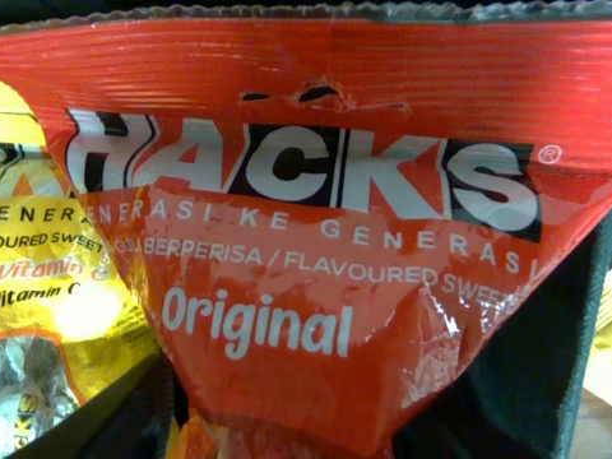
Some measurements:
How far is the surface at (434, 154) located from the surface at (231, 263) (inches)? 1.6 inches.
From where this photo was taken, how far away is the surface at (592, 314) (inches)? 3.3 inches.
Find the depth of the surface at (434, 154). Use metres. 0.075 metres.
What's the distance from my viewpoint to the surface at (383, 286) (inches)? 2.5 inches.
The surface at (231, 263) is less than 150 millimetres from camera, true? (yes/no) Yes.
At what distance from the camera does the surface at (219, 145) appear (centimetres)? 7.7 centimetres.
